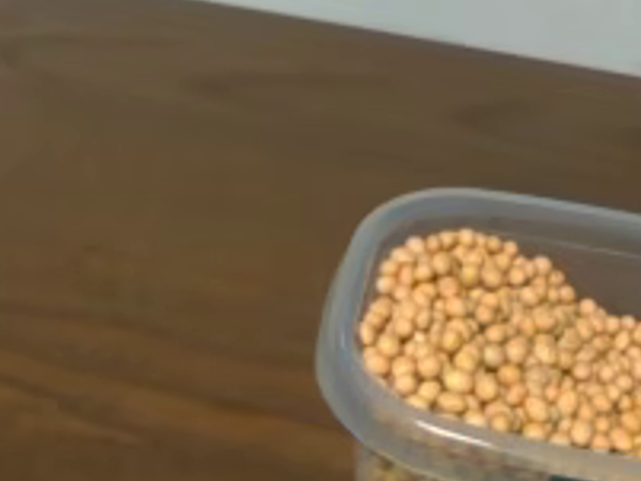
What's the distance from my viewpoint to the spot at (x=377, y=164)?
0.485 meters
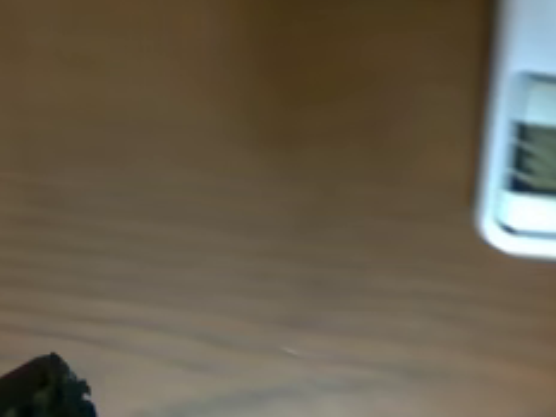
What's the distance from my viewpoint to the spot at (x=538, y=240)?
0.261 meters
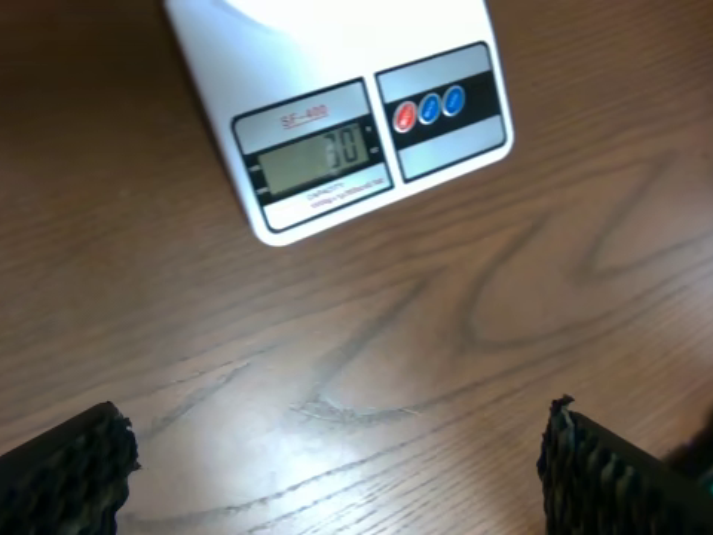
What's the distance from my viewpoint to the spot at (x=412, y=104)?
0.240 meters
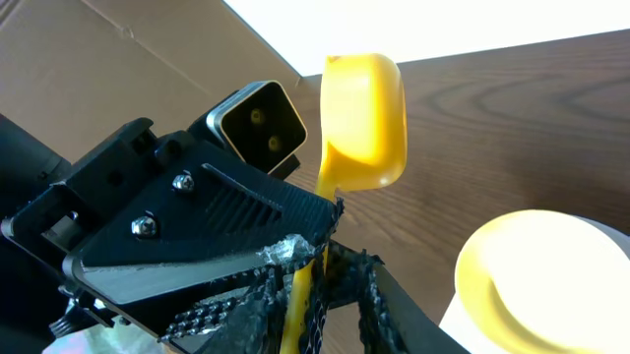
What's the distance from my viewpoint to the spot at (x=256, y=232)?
0.089 meters
